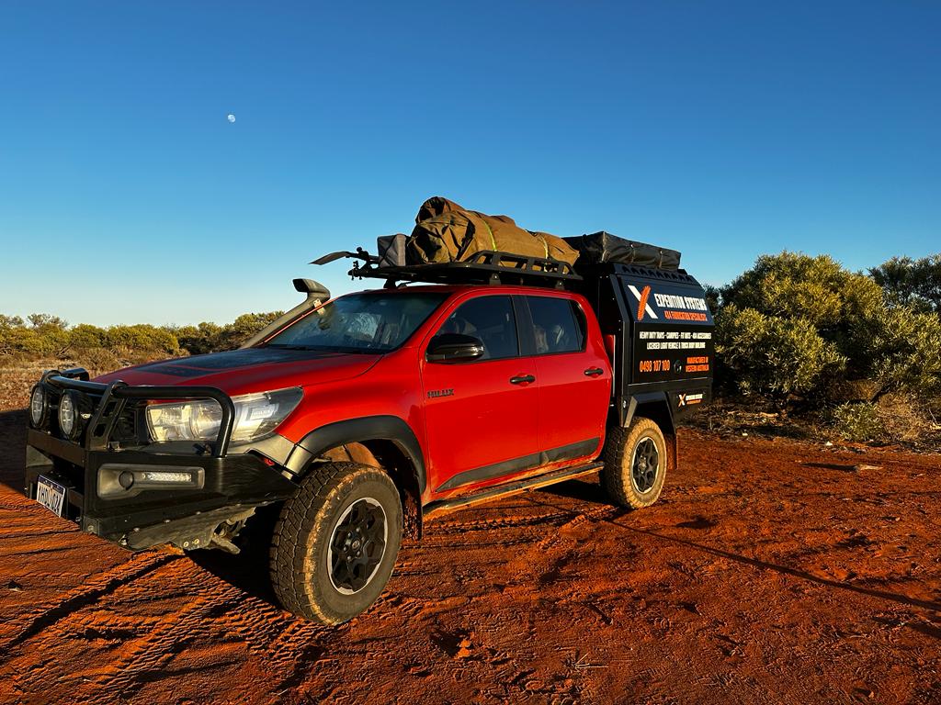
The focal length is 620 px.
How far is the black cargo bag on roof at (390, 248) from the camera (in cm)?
504.3
